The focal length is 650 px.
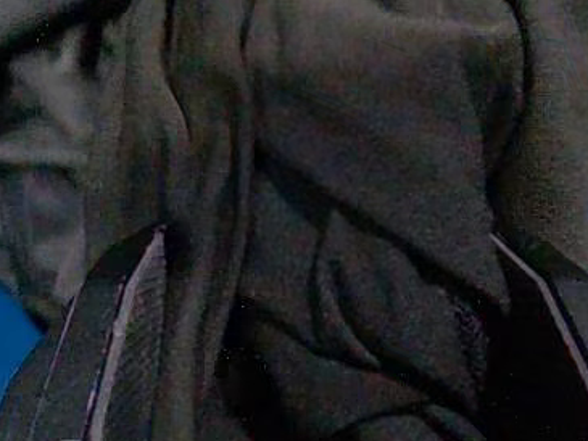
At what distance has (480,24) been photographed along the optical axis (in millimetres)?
96

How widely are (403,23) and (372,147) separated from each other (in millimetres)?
18

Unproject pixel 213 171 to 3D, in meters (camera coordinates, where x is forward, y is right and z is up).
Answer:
(0.100, -0.013, 0.008)

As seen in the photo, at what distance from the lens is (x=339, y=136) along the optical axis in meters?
0.09

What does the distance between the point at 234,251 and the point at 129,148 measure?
0.086 feet

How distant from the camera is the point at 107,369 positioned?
0.08 meters

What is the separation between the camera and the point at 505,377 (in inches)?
3.63

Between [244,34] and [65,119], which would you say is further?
[65,119]

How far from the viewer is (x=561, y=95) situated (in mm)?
101

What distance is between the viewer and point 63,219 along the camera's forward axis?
0.14m

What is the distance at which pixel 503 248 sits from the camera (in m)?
0.09

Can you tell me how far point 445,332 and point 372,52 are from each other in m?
0.04

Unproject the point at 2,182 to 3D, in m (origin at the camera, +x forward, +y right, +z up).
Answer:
(0.141, -0.065, 0.008)

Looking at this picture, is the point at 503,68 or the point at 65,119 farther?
the point at 65,119

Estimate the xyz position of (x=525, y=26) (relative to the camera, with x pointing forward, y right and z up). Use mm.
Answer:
(101, 36, 30)

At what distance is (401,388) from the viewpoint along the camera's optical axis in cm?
9.3

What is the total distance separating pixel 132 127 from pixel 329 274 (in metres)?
0.04

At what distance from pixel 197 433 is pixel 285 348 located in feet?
0.06

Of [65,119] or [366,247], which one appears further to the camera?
[65,119]

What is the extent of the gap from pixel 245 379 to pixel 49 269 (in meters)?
0.06

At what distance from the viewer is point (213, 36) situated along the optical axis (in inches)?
3.92
